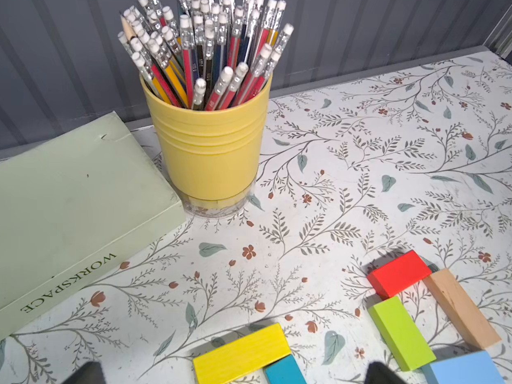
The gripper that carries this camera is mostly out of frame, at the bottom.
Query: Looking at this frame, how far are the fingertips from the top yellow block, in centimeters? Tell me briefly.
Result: 17.6 cm.
